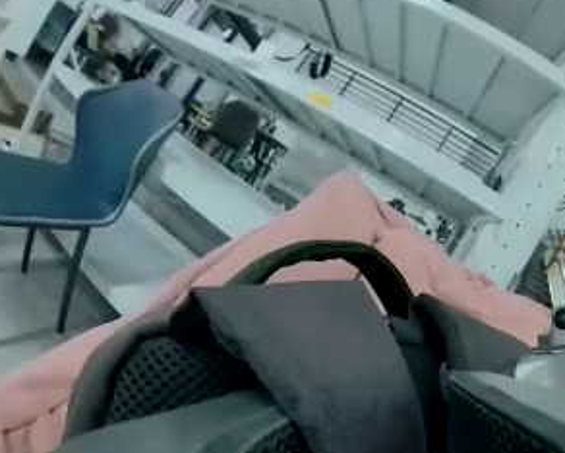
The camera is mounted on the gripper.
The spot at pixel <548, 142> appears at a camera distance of 0.52 metres.
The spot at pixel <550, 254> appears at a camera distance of 3.88 metres.
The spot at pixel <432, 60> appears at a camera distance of 0.89 metres.
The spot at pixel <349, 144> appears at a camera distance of 1.08 metres.
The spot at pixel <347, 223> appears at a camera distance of 0.43 metres.
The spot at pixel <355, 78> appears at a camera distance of 6.64 metres.
